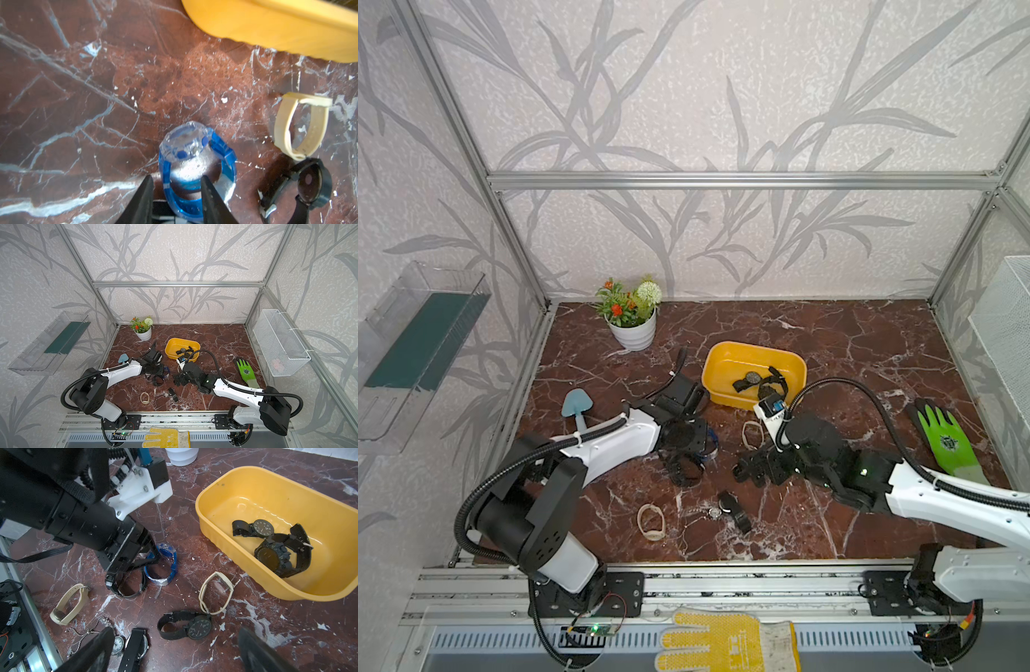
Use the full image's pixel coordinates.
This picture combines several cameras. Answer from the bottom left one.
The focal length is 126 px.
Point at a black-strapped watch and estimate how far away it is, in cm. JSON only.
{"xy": [137, 644], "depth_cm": 20.1}
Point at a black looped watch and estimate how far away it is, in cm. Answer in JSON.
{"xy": [125, 587], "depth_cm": 26.5}
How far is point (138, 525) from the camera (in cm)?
14.8
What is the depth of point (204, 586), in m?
0.220
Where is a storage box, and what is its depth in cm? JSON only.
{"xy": [242, 483], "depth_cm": 28.4}
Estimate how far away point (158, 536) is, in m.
0.306
